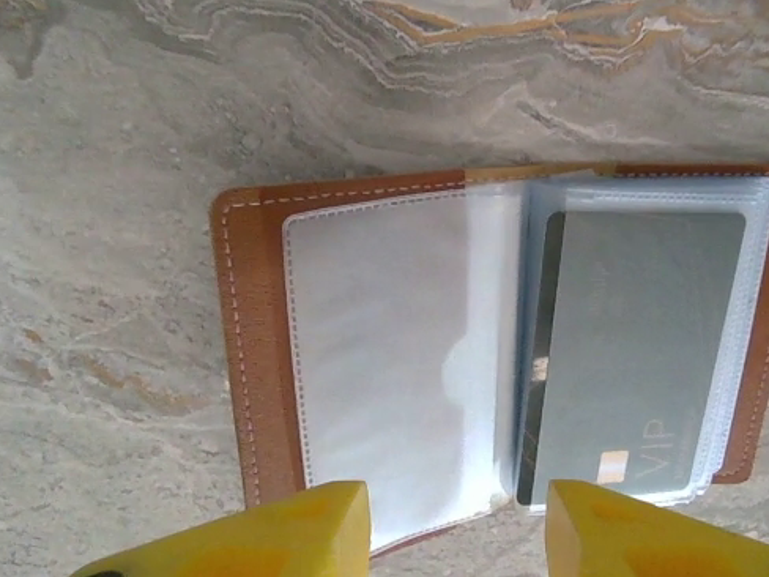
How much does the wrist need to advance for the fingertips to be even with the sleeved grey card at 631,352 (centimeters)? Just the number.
7.6
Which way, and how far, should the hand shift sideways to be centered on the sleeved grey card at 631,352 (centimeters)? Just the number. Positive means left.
-4.7
